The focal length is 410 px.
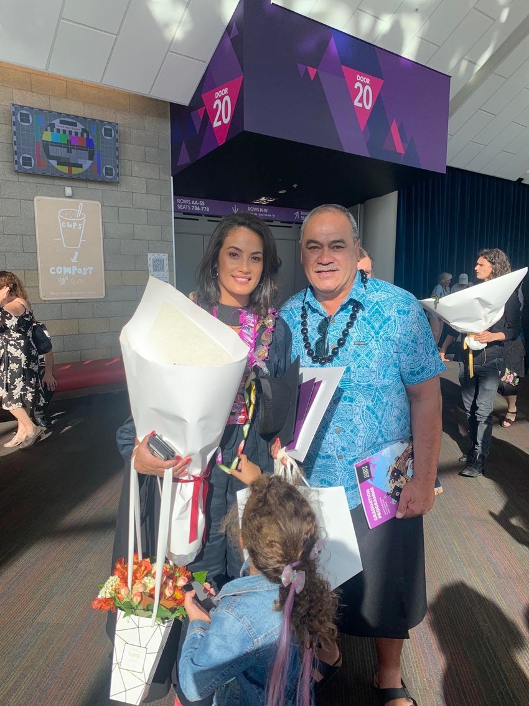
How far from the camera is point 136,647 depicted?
0.96 metres

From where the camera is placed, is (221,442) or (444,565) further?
(444,565)

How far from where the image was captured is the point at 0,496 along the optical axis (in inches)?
107

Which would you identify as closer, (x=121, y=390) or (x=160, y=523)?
(x=160, y=523)

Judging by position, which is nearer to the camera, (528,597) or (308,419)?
(308,419)

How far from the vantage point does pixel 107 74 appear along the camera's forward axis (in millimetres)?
4289

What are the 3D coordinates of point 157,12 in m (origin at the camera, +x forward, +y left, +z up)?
(3.77, 0.99, 3.14)

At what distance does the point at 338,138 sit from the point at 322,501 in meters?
4.35

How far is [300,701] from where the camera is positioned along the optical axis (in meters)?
1.01

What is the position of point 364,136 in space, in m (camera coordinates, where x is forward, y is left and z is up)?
(4.61, -1.13, 2.44)

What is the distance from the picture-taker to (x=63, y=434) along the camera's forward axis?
390 centimetres

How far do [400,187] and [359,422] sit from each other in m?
6.21

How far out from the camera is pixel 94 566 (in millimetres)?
2072

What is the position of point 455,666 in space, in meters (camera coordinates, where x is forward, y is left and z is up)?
(1.51, -0.71, -1.16)

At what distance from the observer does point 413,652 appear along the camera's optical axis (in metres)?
1.57

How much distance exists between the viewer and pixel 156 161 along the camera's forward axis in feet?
17.5

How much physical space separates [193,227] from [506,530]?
6144 millimetres

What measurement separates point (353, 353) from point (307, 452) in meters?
0.31

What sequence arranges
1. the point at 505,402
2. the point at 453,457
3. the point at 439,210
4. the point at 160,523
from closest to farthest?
the point at 160,523
the point at 453,457
the point at 505,402
the point at 439,210

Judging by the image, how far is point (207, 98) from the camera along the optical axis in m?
4.46

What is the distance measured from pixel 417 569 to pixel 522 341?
2.89 metres

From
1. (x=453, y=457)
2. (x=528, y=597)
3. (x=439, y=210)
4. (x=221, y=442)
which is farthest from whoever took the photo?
(x=439, y=210)

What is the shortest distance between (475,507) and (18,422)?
3.71 m
